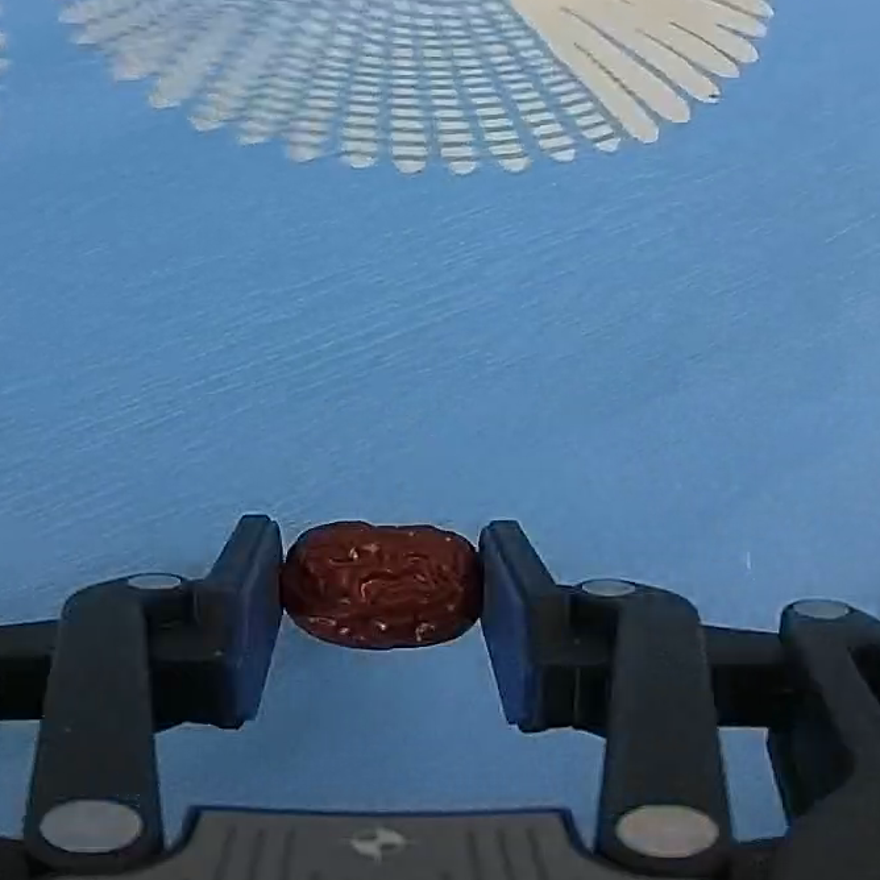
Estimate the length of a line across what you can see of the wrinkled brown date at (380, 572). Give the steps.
Actual size ≈ 1.8 cm
Edge pixels: (376, 649), (384, 525)
Apparent size = √((384 - 376)² + (649 - 525)²) = 124 px
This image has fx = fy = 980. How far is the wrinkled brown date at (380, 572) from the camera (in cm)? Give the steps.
Depth = focal length · actual size / apparent size = 980 · 1.8 / 124 = 14.2 cm
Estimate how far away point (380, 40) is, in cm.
31.9
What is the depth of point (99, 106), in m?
0.30
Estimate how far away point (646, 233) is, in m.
0.27
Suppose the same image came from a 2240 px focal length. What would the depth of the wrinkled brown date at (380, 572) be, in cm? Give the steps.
Depth = focal length · actual size / apparent size = 2240 · 1.8 / 124 = 32.5 cm
